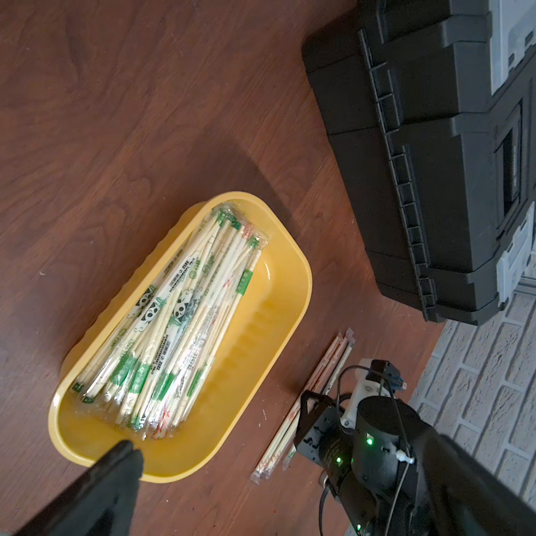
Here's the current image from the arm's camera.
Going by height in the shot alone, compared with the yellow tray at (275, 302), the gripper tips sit lower.
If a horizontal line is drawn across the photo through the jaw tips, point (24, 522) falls below it.
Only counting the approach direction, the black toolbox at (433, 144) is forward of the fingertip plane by 25.6 centimetres.
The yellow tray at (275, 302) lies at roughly 36.5 centimetres from the camera.
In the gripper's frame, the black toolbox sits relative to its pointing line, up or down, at 5.9 centimetres up.
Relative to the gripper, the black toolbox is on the right.
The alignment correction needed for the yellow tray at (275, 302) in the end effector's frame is 1.4 centimetres left and 10.9 centimetres down.
